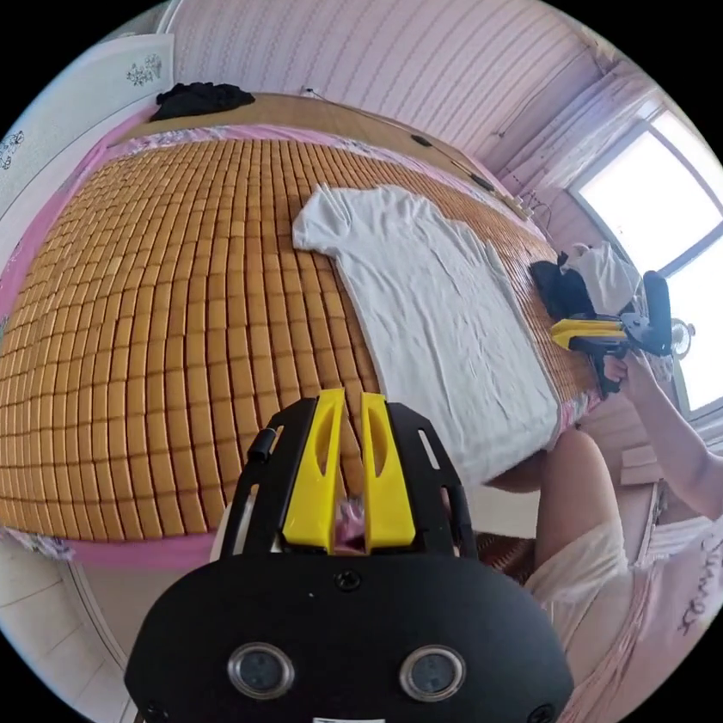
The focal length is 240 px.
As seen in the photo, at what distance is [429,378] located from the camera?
33.8 cm

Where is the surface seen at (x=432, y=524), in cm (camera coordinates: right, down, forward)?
(2.1, 4.6, 5.7)

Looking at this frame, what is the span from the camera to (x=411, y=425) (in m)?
0.10

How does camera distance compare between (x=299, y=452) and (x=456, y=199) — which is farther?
(x=456, y=199)

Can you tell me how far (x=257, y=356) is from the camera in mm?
262

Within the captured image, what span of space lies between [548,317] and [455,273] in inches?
16.86

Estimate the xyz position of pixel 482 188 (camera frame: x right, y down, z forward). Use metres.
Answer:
(0.641, -0.945, 1.036)

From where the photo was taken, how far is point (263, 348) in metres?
0.27

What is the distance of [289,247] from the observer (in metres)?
0.35

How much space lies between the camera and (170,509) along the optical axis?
164 millimetres

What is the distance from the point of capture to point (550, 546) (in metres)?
0.29

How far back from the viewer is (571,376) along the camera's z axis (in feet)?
1.88

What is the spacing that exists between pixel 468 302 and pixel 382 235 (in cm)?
21.3

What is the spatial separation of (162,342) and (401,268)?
0.38 m

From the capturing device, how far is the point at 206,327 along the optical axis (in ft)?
0.82

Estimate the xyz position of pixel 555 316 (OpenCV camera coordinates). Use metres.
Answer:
(0.647, -0.168, 0.658)

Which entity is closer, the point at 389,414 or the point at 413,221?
the point at 389,414

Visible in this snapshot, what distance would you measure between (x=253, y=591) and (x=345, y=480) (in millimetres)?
224

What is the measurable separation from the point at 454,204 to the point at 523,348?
55.2 centimetres

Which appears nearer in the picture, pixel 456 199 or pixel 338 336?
pixel 338 336

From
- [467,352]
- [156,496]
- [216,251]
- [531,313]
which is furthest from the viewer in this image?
[531,313]

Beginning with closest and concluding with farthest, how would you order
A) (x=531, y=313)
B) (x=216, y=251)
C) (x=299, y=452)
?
(x=299, y=452)
(x=216, y=251)
(x=531, y=313)

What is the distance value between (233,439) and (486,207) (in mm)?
1202
